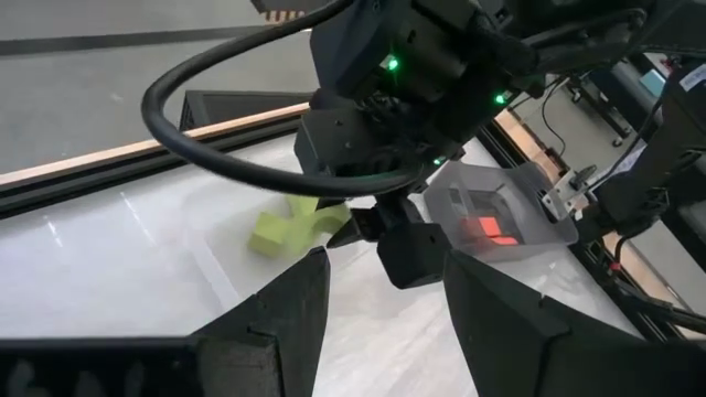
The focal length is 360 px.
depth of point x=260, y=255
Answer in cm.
It's roughly 36.6 centimeters from the lens.
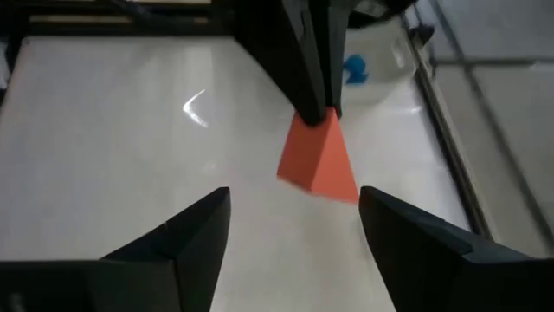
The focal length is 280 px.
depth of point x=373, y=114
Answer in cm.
It's roughly 50.6 centimeters from the lens.
